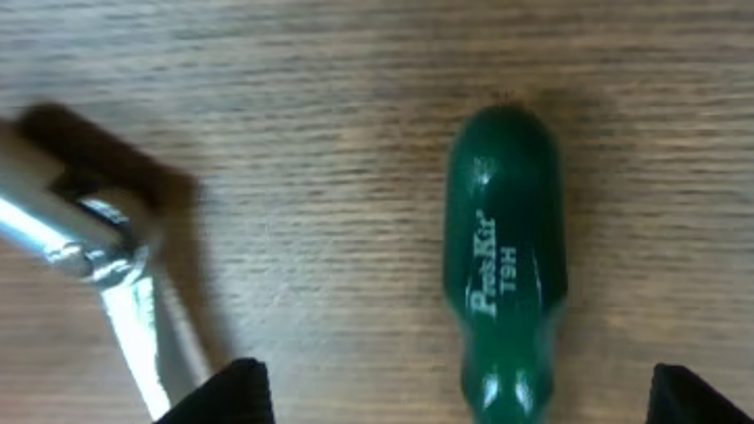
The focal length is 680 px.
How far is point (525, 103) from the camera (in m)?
0.10
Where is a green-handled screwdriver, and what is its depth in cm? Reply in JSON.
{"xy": [504, 266], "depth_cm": 9.4}
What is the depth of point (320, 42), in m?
0.10
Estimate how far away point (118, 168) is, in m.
0.12
